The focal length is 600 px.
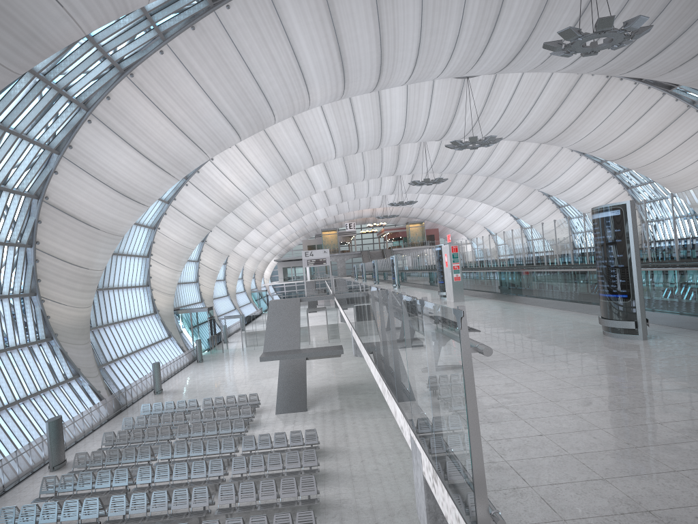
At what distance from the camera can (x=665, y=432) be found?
409 cm

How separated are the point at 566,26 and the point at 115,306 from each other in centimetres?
3102

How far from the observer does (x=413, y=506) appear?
15713mm

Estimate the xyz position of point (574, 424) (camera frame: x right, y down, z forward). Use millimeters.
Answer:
(1660, 1198, 4454)

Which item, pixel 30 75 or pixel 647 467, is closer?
pixel 647 467

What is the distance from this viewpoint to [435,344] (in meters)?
3.39

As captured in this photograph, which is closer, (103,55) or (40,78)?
(40,78)

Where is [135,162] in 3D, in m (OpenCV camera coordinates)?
(-10.12, -4.70, 28.62)

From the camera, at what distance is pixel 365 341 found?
9.47 metres

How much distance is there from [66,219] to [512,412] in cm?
2757

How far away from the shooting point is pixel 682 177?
5081 cm

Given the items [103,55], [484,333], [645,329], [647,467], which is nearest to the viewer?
[647,467]

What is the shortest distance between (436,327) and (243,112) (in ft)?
92.9

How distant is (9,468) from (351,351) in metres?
28.6

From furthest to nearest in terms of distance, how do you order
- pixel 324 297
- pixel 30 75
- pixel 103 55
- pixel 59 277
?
pixel 324 297 → pixel 59 277 → pixel 103 55 → pixel 30 75

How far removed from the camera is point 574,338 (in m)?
8.79

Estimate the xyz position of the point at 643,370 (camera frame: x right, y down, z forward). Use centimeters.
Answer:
(299, 110, 613)

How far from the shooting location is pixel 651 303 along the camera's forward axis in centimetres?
984

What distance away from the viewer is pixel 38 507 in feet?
52.4

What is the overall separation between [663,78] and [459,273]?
85.2ft

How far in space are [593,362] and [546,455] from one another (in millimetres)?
3340

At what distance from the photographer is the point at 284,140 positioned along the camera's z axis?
148 feet
